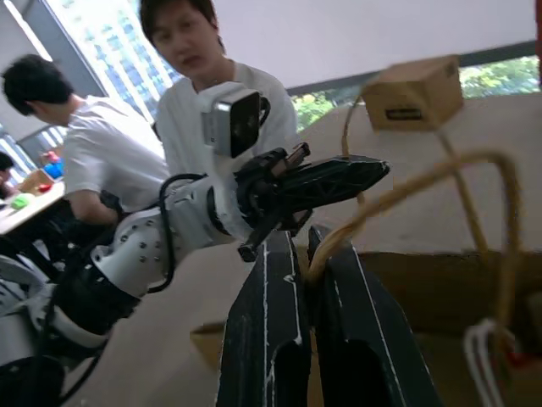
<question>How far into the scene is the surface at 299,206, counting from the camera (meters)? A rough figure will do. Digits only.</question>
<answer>0.23</answer>
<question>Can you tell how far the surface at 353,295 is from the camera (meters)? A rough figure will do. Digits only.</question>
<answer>0.07</answer>
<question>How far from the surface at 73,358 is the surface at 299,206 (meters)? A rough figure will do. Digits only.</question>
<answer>0.23</answer>
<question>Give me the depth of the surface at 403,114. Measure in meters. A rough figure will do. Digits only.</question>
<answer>0.62</answer>
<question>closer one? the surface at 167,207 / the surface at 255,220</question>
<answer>surface at 255,220</answer>
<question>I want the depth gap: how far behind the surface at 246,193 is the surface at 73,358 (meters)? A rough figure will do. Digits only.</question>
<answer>0.04</answer>
